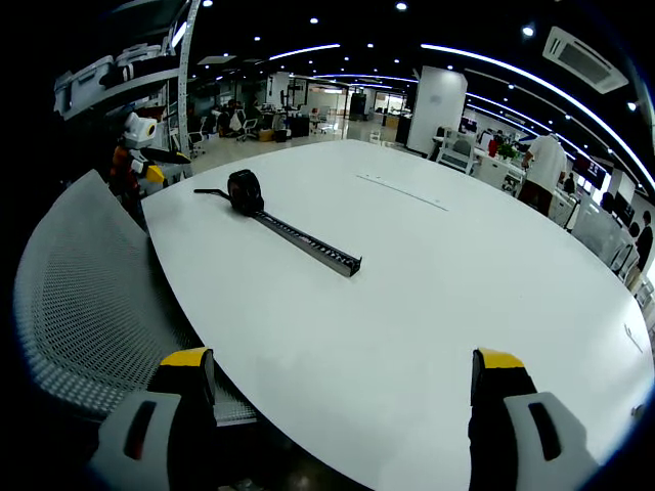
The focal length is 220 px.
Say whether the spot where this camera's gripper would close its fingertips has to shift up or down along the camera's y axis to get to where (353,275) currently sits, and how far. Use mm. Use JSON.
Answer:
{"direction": "up", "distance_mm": 26}

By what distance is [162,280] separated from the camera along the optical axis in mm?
273

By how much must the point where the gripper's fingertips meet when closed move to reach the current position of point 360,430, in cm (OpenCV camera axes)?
(2.0, 10.6, 2.6)

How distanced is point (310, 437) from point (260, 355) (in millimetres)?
103

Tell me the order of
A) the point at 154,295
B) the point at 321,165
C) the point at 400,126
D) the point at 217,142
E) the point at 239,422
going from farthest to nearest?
the point at 400,126 > the point at 217,142 > the point at 321,165 > the point at 154,295 > the point at 239,422

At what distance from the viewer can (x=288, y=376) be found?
190 millimetres

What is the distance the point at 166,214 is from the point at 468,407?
672 mm

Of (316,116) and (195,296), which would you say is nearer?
(195,296)

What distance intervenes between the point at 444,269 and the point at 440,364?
180 millimetres

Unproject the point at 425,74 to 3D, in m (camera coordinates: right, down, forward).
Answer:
(2.204, -4.313, 3.623)

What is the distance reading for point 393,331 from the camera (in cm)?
24.4

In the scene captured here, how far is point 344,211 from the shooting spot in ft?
1.525

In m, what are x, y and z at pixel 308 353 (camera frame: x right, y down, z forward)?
(-0.028, 0.110, 0.215)

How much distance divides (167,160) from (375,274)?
0.513 meters

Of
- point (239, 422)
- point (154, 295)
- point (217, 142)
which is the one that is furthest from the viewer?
point (217, 142)

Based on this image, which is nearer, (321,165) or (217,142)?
(321,165)

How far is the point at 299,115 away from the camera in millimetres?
4386

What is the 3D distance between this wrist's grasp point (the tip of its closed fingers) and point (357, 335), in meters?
0.120

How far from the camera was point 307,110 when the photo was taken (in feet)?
16.677

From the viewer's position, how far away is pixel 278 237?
37.0 cm

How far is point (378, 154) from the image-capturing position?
0.957 meters

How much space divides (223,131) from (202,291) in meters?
5.832

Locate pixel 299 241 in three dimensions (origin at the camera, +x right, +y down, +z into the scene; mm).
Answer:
(-57, -15, 348)

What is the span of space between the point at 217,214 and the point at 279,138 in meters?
4.496

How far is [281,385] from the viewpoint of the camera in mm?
182

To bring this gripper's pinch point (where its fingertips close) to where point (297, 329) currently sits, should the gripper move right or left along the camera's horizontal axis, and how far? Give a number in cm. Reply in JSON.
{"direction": "left", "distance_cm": 4.7}

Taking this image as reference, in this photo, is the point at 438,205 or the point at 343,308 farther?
the point at 438,205
